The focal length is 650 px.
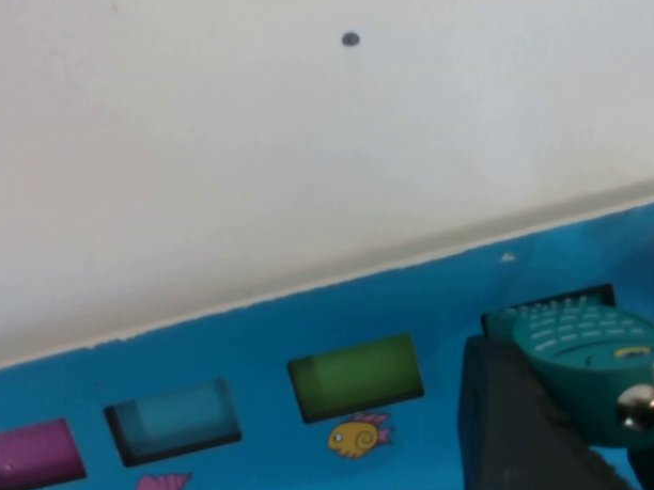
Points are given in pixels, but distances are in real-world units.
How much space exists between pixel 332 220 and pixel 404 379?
0.03 meters

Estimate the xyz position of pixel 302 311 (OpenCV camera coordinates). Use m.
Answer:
(-0.004, 0.012, 0.120)

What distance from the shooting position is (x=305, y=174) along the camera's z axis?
0.386ft

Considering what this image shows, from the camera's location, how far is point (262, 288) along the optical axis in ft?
0.40

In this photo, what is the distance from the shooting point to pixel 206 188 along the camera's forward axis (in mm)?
118

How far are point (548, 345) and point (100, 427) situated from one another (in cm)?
8.4

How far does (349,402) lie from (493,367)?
0.04 metres

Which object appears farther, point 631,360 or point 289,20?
point 289,20

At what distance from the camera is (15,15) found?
11.3 cm

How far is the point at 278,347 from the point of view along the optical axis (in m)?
0.12

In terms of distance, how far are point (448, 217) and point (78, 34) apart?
73mm

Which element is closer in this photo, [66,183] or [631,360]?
[631,360]

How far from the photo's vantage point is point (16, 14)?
11.3cm

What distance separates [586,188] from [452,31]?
37 millimetres

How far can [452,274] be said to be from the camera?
11.8 cm

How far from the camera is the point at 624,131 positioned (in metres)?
0.12

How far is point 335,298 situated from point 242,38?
0.05 meters

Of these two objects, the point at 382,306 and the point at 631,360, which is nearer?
the point at 631,360

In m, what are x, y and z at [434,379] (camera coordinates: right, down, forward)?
(0.020, 0.026, 0.123)

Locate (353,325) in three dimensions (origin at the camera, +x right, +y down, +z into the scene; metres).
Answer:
(0.005, 0.015, 0.121)

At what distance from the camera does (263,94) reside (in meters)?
0.12
